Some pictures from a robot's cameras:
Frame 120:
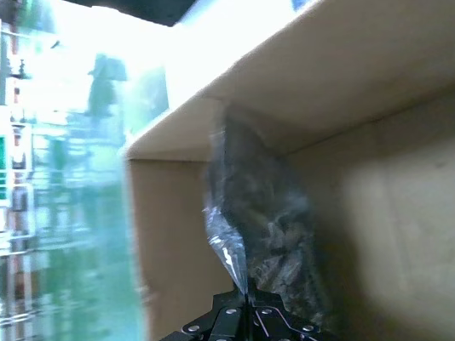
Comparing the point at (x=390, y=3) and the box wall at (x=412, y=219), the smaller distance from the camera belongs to the point at (x=390, y=3).
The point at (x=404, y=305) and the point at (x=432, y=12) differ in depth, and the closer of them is the point at (x=432, y=12).
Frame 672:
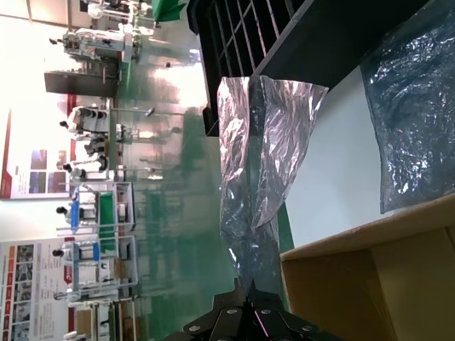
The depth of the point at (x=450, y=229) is 37.9 cm.
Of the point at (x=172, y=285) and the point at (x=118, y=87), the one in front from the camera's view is the point at (x=172, y=285).
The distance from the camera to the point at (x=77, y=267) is 585.0 cm.
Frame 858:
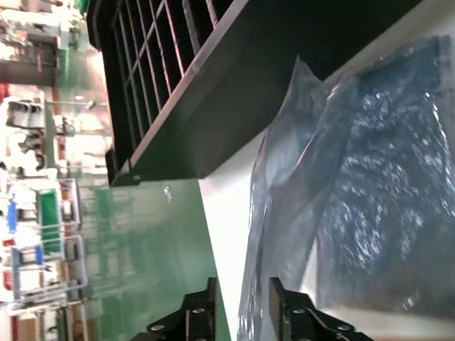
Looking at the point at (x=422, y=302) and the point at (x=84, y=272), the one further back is the point at (x=84, y=272).
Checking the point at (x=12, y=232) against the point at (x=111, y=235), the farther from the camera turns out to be the point at (x=12, y=232).
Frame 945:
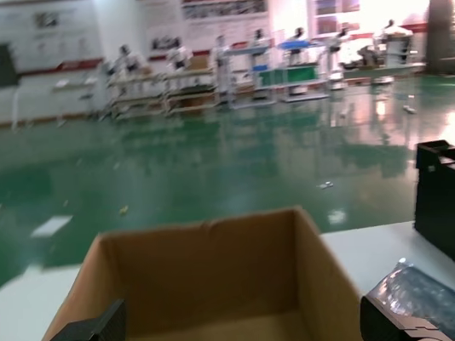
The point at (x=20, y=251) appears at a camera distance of 252.3 cm.
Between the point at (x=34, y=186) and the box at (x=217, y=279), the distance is 401.6 cm.
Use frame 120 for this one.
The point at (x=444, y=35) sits 15.4 cm from the camera.
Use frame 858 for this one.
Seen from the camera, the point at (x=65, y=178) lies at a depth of 616.3 cm.
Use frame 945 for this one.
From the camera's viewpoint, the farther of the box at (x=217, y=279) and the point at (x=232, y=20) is the point at (x=232, y=20).
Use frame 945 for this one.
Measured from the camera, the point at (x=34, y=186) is 380.1 cm away.
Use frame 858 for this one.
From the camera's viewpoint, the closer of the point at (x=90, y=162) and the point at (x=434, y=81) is the point at (x=434, y=81).
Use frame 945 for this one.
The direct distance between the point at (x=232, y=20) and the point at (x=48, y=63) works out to 374.1 cm.
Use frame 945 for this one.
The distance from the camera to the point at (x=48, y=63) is 647.3 cm.
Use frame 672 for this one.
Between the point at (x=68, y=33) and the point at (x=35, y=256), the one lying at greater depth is the point at (x=35, y=256).
